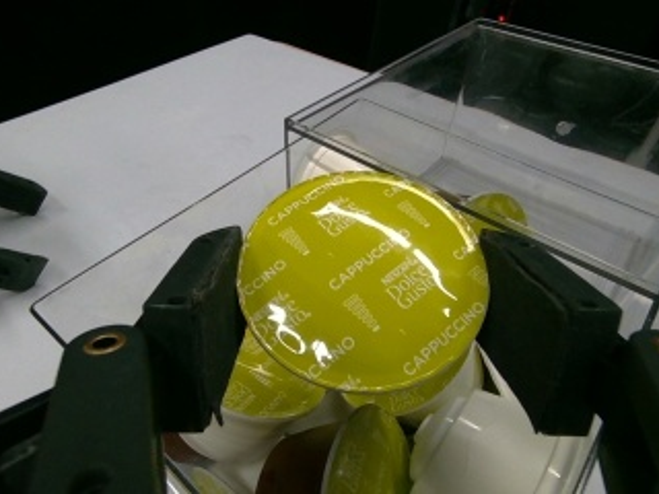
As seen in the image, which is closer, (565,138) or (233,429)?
(233,429)

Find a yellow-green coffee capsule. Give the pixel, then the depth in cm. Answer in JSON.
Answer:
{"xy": [361, 280], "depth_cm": 8.2}

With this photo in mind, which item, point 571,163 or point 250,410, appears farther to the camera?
point 571,163

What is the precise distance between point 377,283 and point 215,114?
366 mm

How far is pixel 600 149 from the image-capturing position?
0.29 m

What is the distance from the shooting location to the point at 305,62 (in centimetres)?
49.6

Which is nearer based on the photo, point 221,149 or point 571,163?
point 571,163

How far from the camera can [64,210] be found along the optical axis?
0.30 m

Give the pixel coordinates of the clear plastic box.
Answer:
[610,155]

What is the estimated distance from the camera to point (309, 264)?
3.29 inches

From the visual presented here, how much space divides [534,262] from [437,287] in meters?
0.02

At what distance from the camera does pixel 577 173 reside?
307mm

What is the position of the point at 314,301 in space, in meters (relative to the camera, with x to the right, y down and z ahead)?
(-0.003, 0.010, 0.080)

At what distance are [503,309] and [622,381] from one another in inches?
0.89

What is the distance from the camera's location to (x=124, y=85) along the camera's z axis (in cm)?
43.9

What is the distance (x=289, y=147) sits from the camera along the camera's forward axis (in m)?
0.19

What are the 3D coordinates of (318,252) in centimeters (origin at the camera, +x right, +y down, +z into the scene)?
(-0.2, 0.1, 8.5)

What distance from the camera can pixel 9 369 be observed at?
0.22 metres

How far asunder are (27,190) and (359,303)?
284 millimetres
